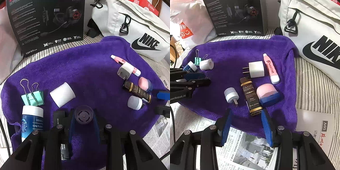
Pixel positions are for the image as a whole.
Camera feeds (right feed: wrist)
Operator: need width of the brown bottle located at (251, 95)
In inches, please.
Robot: approx. 0.8in
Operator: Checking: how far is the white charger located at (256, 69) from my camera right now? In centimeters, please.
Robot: approx. 16.3cm
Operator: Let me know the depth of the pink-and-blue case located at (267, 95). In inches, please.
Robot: approx. 5.5in
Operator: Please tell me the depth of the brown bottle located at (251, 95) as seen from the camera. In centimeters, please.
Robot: approx. 15.4cm
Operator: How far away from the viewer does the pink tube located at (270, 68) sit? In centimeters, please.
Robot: approx. 17.4cm
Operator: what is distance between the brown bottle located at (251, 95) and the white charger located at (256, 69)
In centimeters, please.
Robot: approx. 5.1cm
